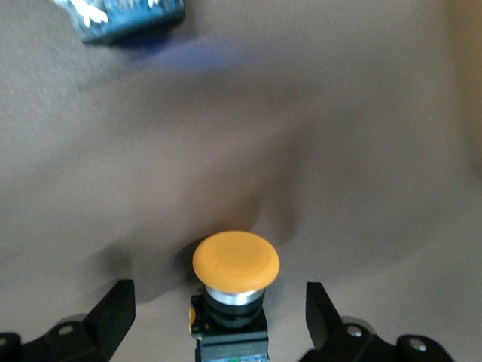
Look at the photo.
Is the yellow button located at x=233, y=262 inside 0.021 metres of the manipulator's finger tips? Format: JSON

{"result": false}

